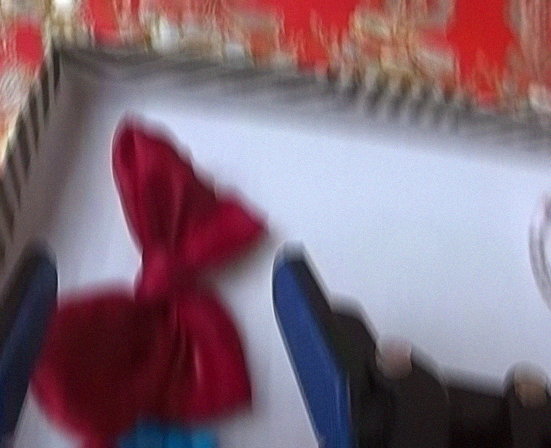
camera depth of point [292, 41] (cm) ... 24.0
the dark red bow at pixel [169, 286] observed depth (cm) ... 15.8
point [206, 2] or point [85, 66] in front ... point [85, 66]
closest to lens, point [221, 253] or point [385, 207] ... point [221, 253]
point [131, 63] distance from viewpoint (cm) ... 17.9
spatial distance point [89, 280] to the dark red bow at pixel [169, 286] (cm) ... 3.6
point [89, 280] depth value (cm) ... 17.1
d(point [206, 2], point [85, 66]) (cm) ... 8.7
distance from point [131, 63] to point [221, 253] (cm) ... 8.2
